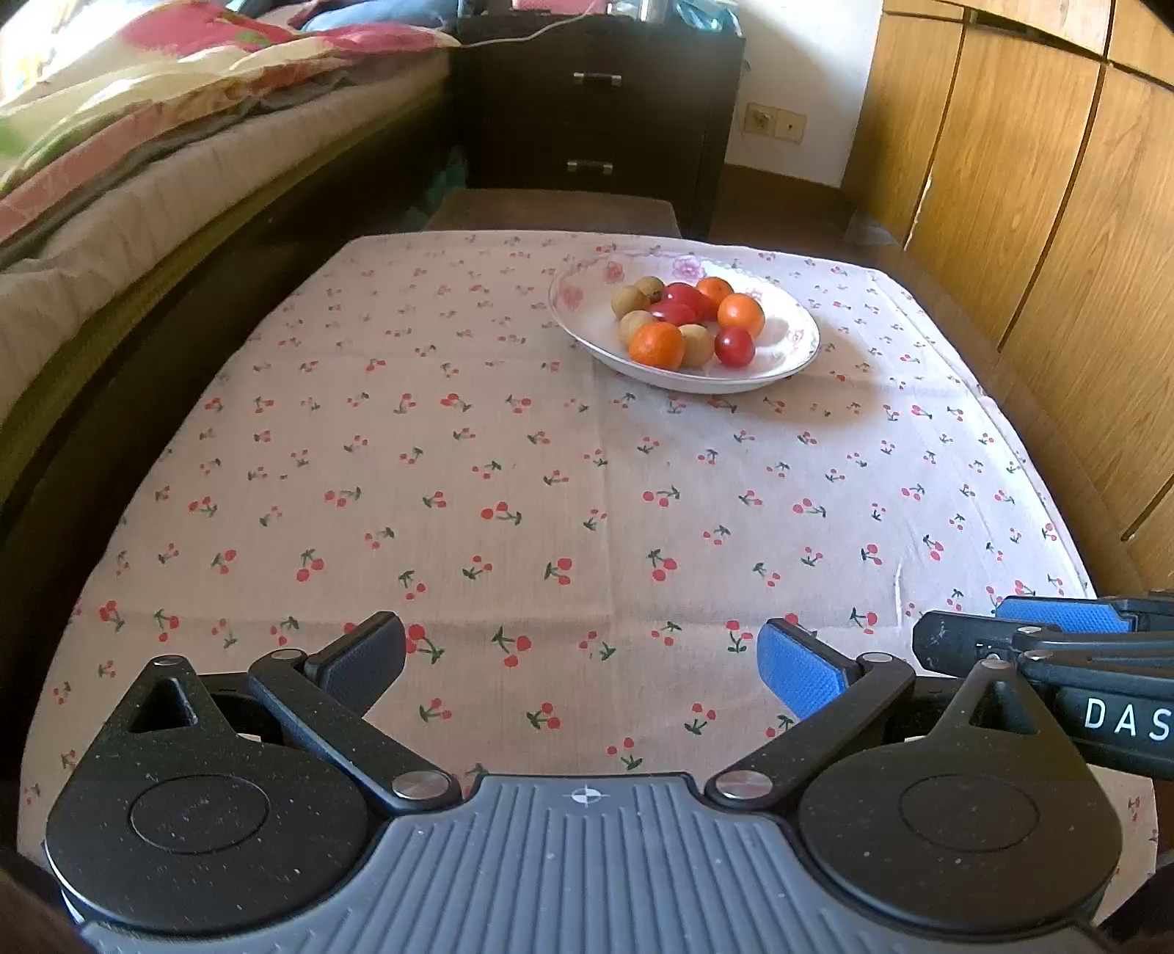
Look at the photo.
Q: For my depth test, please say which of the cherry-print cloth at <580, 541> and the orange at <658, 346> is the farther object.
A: the orange
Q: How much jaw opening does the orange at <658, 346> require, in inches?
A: 1.2 inches
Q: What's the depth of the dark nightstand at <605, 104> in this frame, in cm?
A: 87.9 centimetres
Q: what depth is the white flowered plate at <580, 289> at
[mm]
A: 376 millimetres
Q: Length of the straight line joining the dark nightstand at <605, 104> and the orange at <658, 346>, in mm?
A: 893 millimetres
